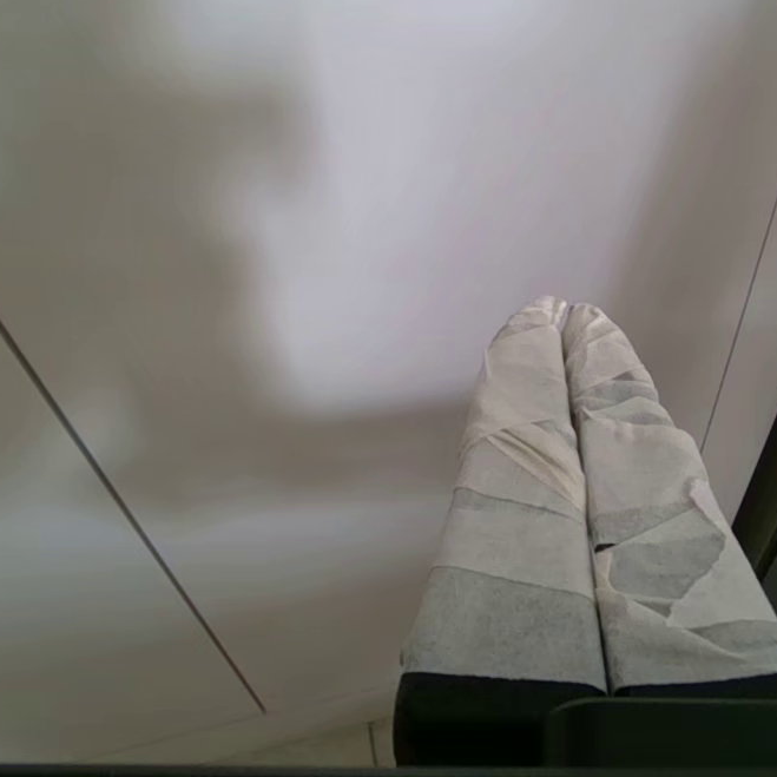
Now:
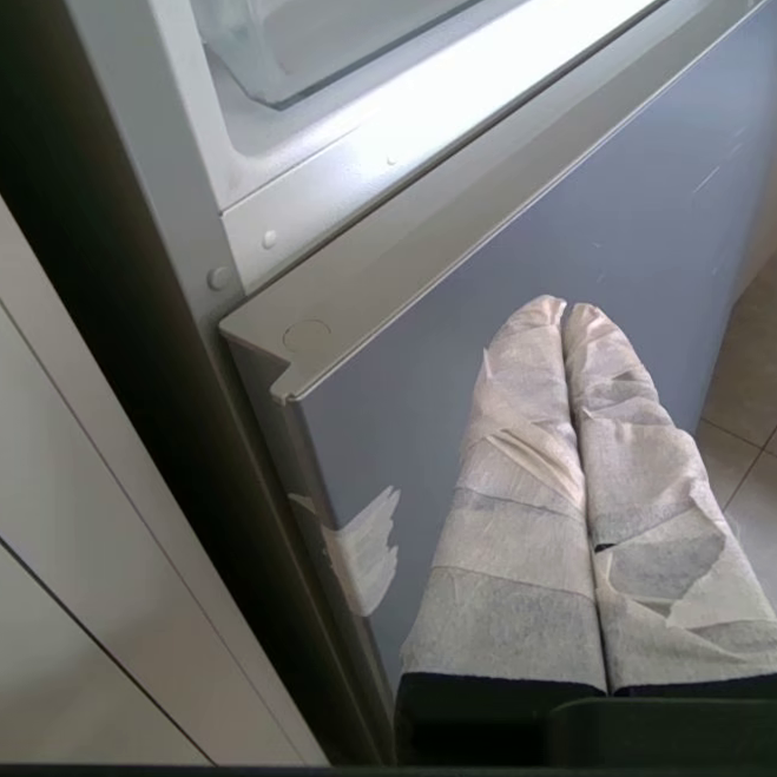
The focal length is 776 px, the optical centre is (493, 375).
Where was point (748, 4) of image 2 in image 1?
out of view
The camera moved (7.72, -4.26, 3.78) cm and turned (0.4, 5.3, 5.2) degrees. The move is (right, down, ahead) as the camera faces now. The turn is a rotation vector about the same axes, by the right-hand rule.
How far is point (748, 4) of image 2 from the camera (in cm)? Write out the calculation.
In image 1: out of view, so can't triangulate
Estimated depth ≈ 54.0 cm
